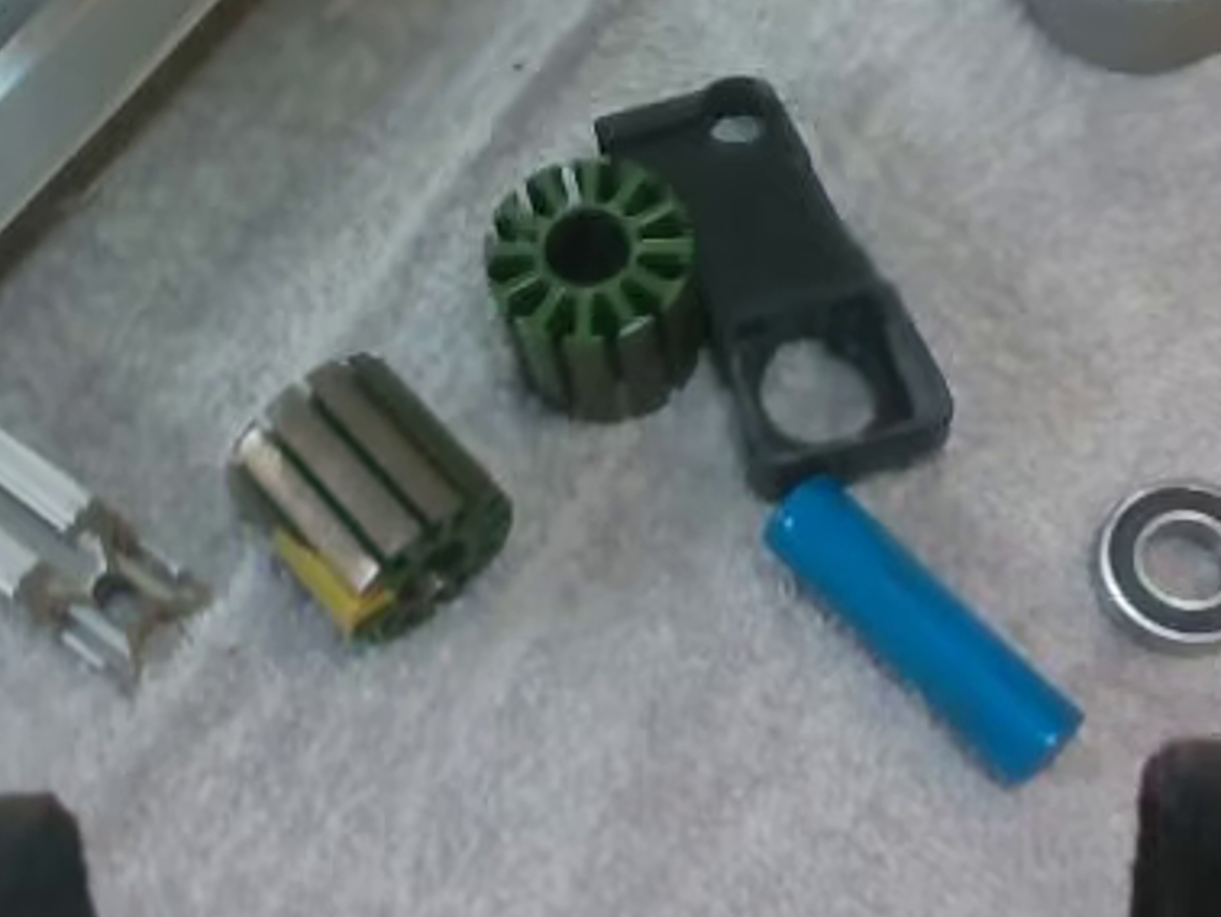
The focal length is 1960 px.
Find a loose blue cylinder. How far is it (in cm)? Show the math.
Position in the image: (918, 624)
Edge pixels: (779, 501), (1052, 758)
Apparent span = √((1052 - 779)² + (758 - 501)²) = 375 px
Physical span ≈ 6.6 cm
Depth = focal length · physical span / apparent span = 1960 · 6.6 / 375 = 34.5 cm
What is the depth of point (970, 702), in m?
0.35
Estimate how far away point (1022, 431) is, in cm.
38.8
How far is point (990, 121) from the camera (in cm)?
41.8
